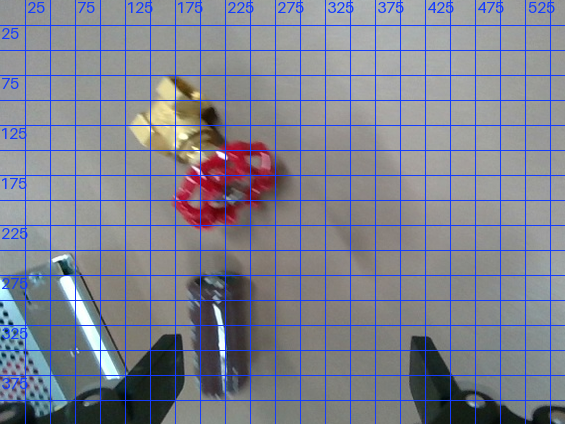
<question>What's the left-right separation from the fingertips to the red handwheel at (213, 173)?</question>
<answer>35 mm left</answer>
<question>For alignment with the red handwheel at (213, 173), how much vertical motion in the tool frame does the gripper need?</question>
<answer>78 mm up</answer>
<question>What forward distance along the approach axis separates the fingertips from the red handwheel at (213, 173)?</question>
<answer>About 6 mm</answer>
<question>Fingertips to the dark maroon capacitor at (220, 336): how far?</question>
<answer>About 59 mm</answer>
